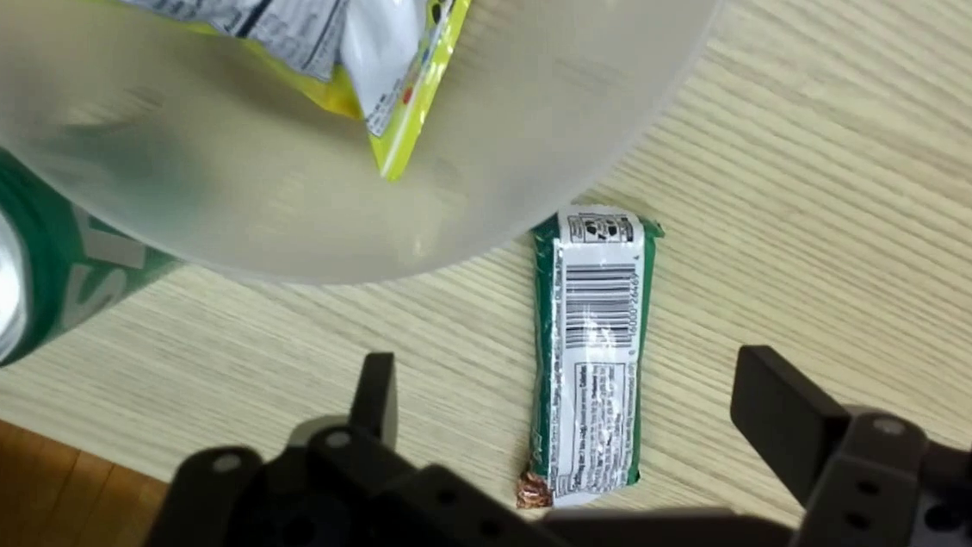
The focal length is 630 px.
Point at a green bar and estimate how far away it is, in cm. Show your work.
Pixel: (598, 361)
Edges: (537, 355), (641, 360)
Size in the image = √((641 - 537)² + (360 - 355)²) = 104 px
Physical size ≈ 3.9 cm
Depth = focal length · physical size / size in the image = 630 · 3.9 / 104 = 23.6 cm
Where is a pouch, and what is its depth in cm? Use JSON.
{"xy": [377, 46], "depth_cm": 18.3}
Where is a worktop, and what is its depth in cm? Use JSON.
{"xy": [821, 215], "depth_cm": 24.5}
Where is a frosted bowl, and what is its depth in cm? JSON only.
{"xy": [305, 207], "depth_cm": 19.2}
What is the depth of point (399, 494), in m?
0.09
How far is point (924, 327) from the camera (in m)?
0.26
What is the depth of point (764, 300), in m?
0.25
